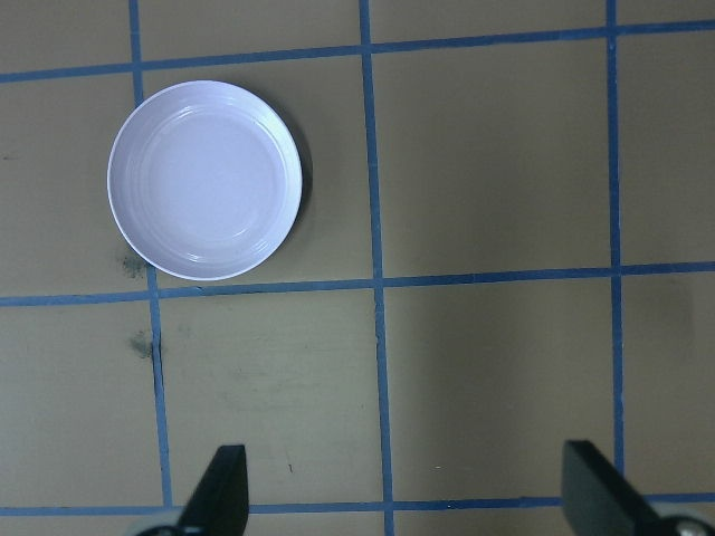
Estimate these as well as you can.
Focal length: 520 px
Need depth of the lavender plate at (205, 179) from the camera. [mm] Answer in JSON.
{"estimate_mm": 538}

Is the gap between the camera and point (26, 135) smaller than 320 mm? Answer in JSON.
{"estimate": false}

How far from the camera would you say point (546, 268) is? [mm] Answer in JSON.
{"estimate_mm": 526}

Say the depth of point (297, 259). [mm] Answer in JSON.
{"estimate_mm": 541}

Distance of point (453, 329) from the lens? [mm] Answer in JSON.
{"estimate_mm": 535}

